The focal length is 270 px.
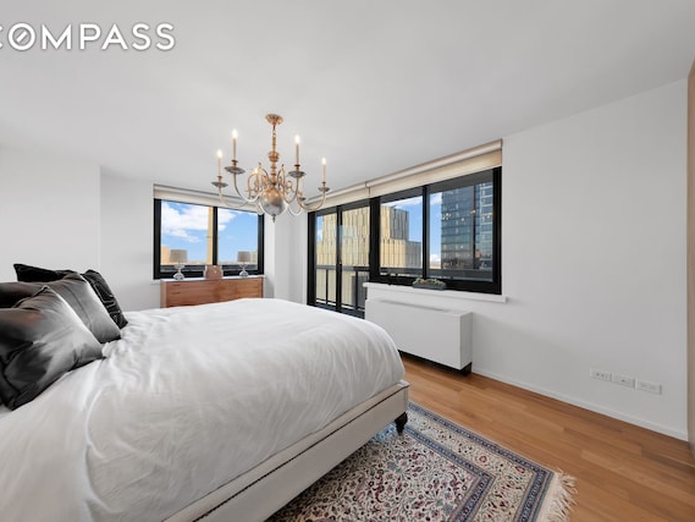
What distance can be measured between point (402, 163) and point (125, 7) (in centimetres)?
264

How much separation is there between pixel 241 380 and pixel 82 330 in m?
0.75

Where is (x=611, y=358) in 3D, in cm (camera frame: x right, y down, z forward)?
(202, 75, 206)

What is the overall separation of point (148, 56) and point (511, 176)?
295 centimetres

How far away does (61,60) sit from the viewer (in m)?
1.58

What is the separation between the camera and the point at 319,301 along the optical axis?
5140 mm

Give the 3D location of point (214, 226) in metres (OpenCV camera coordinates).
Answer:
(-2.35, -0.60, 4.68)

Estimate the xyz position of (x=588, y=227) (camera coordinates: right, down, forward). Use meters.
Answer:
(1.93, -0.26, 2.16)

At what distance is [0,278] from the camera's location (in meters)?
2.86

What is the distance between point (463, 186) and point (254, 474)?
3121 mm

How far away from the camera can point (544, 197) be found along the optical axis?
239 cm

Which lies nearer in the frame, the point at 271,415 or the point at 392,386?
the point at 271,415

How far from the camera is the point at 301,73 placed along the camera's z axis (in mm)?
1697

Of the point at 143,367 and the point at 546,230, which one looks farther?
the point at 546,230

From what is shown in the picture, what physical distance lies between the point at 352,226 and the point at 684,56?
353 centimetres

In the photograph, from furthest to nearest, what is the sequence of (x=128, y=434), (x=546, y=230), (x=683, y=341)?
1. (x=546, y=230)
2. (x=683, y=341)
3. (x=128, y=434)

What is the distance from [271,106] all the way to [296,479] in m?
2.35

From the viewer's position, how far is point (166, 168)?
11.2ft

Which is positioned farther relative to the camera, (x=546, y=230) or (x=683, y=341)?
(x=546, y=230)

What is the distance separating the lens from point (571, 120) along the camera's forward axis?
2.23 m

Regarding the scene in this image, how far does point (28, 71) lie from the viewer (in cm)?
168

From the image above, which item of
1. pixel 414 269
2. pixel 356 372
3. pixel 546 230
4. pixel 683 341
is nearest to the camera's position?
pixel 356 372

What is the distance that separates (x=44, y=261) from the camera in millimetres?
3005
